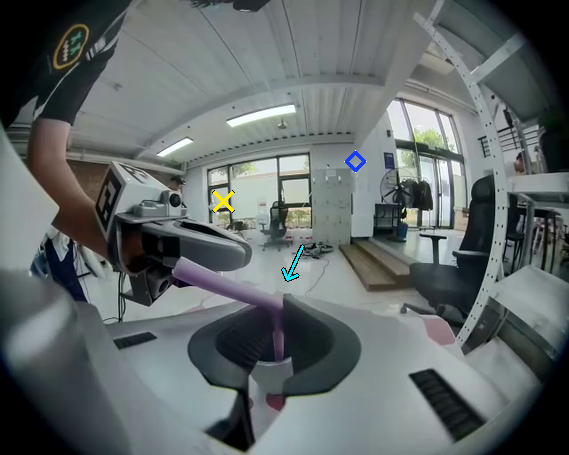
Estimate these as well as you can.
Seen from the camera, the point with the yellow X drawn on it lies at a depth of 13.3 ft.
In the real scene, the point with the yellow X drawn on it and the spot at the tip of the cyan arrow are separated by 11.0 ft, point to point.
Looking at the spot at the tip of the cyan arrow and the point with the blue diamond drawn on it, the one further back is the point with the blue diamond drawn on it.
